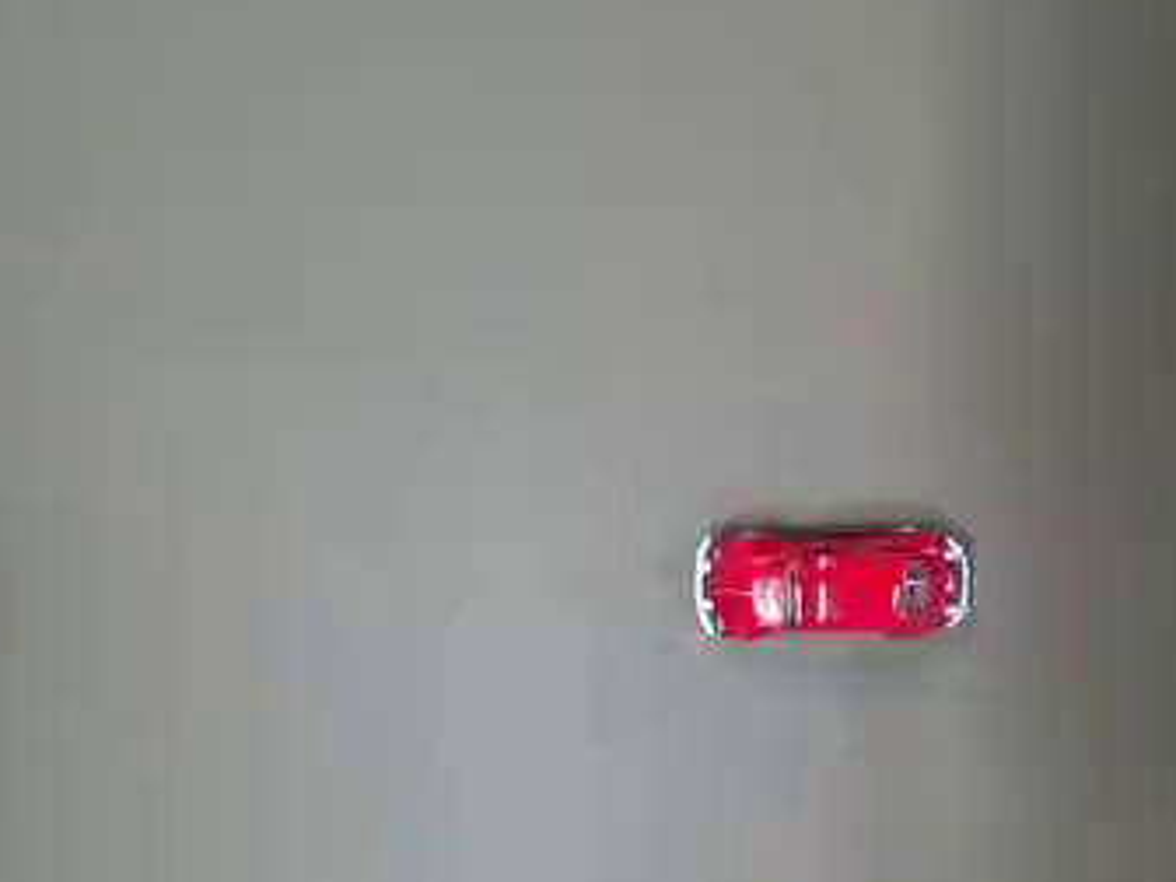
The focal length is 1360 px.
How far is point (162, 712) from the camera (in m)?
0.624
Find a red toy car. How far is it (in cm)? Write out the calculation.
Location: (771, 579)
Edge pixels: (698, 582), (971, 582)
Apparent span = 971 - 698 = 273 px
Actual span ≈ 11.7 cm
Distance from the camera = focal length * actual span / apparent span = 1360 * 11.7 / 273 = 58.3 cm
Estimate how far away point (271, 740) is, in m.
0.624
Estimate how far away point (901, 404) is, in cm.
59.2
